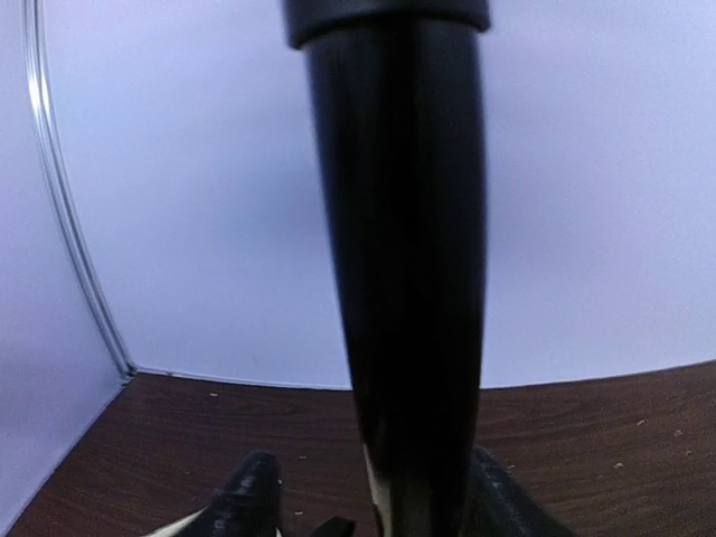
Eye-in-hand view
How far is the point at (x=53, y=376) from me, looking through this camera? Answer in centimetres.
47.8
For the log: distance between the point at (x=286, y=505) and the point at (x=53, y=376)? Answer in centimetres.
46.3
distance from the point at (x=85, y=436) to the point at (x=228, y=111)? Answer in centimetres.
54.3
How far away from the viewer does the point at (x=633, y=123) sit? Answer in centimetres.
34.8
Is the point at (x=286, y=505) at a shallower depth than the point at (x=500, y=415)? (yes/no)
yes
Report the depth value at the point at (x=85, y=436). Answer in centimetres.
45.2
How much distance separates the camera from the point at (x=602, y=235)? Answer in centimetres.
40.8
